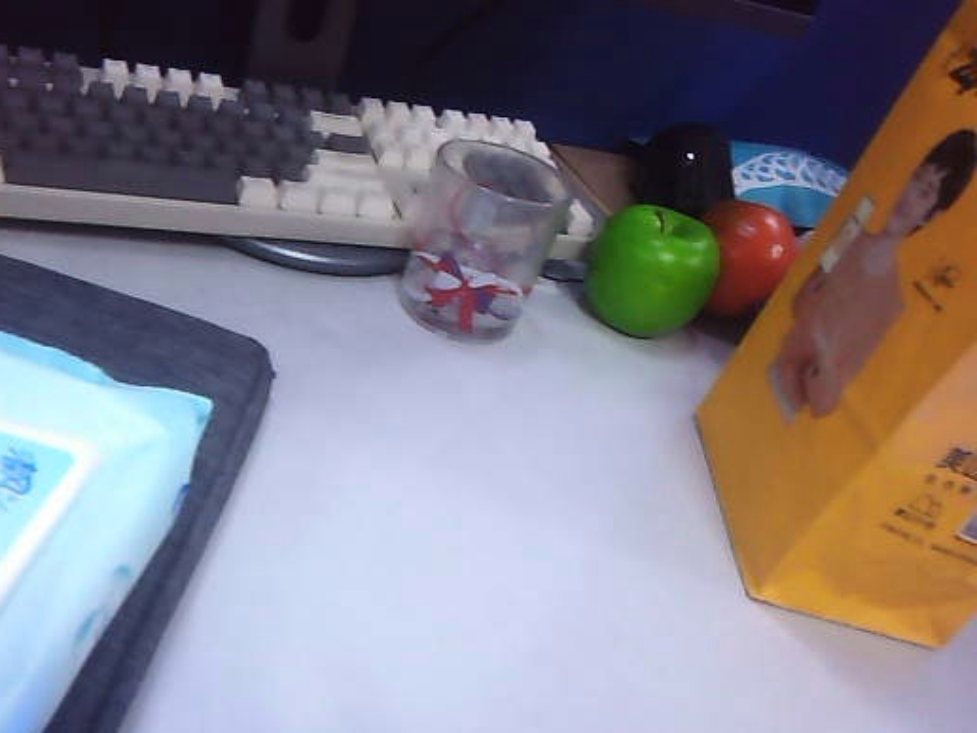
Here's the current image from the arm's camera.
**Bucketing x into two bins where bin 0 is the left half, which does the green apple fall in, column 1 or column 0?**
column 1

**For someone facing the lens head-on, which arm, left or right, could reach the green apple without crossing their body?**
left

